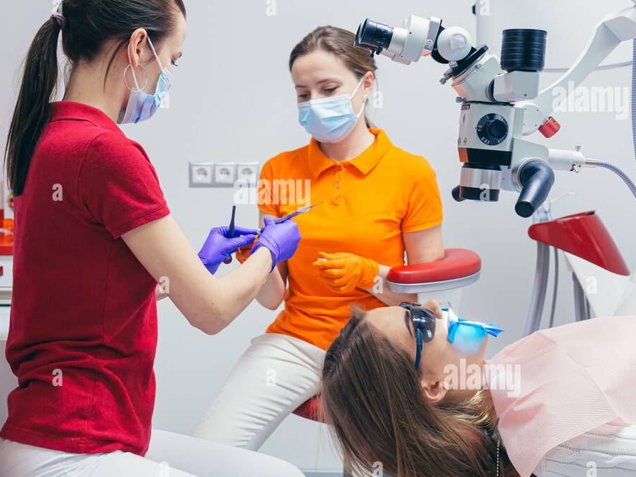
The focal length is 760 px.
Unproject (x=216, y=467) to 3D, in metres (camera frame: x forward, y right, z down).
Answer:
(1.29, -0.17, 0.39)

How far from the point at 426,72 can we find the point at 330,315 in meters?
1.12

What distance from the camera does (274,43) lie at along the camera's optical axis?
2599mm

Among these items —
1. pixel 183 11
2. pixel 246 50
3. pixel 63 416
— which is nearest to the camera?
pixel 63 416

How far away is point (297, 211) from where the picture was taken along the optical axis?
1.79 m

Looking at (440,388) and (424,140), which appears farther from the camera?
(424,140)

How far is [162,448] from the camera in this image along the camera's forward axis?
129 centimetres

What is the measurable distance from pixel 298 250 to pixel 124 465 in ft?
3.04

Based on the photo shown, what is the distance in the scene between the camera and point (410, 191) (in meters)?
1.93

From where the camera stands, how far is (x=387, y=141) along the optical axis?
6.61ft

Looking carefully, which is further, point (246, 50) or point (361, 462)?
point (246, 50)

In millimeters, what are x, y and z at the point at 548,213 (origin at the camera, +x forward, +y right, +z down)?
(2388, 706, -76)

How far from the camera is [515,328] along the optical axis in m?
2.76

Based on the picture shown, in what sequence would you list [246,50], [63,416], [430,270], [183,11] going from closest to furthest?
1. [63,416]
2. [183,11]
3. [430,270]
4. [246,50]

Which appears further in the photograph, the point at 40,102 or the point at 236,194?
the point at 236,194

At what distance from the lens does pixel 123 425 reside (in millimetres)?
1110

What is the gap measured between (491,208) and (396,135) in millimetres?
418

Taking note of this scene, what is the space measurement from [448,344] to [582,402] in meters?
0.27

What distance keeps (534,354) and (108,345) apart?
73 centimetres

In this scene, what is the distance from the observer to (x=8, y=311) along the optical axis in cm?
148

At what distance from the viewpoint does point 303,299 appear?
190 centimetres

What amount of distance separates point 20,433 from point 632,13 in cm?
117

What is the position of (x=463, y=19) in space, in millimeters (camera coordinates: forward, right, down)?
(2605, 490, -742)
